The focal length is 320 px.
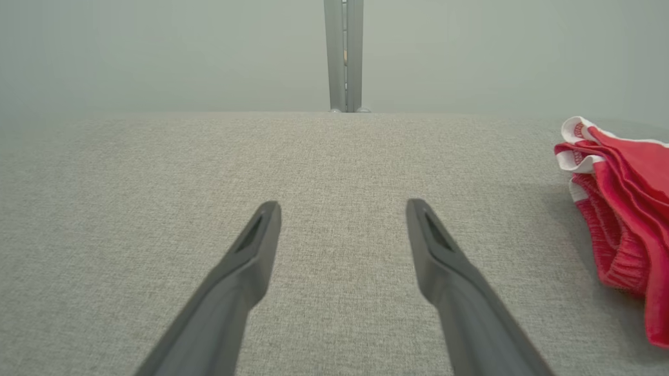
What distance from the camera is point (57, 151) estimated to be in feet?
1.185

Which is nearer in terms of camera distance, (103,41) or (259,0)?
(259,0)

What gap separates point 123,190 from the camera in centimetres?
28.7

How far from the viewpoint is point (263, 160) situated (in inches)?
12.60

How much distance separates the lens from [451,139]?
1.149 feet

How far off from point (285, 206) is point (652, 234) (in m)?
0.228

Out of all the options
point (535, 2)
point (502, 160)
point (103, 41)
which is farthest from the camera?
point (103, 41)

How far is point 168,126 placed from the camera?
1.334 ft

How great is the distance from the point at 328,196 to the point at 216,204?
9.4 centimetres

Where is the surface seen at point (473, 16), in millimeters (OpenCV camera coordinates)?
(271, -336, 614)

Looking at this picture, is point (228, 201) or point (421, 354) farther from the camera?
point (228, 201)

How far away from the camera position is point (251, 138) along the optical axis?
1.182 ft

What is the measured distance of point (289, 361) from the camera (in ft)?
0.555

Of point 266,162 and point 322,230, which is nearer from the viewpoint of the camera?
point 322,230

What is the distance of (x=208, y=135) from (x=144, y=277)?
0.675ft

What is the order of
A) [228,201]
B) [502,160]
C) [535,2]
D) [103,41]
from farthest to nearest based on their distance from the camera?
[103,41], [535,2], [502,160], [228,201]

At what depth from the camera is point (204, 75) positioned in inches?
28.54

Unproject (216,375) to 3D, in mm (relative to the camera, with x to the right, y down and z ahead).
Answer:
(-23, 36, 61)

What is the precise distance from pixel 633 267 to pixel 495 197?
109 millimetres

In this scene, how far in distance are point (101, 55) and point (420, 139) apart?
77.8 centimetres

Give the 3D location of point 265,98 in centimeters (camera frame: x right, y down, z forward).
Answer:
(-16.3, -21.1, 74.8)

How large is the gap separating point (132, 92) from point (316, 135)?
0.645 metres

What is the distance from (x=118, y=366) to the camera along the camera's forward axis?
170mm
